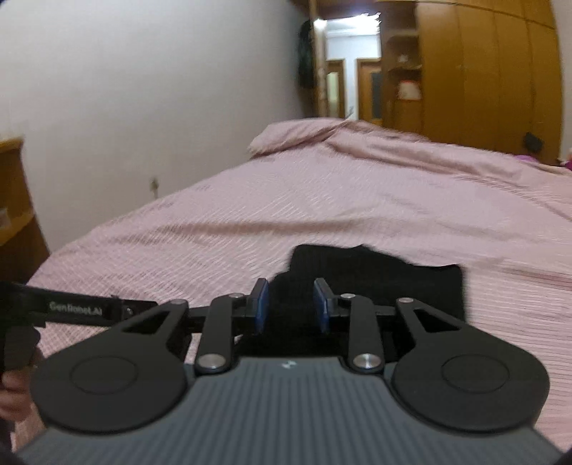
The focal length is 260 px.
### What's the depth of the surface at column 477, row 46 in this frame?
~170.4 cm.

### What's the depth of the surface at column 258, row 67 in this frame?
~228.5 cm.

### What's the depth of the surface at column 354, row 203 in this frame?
~55.1 cm.

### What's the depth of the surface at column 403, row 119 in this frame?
~259.9 cm.

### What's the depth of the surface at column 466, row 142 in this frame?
~218.5 cm.

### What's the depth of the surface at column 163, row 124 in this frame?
~160.8 cm.

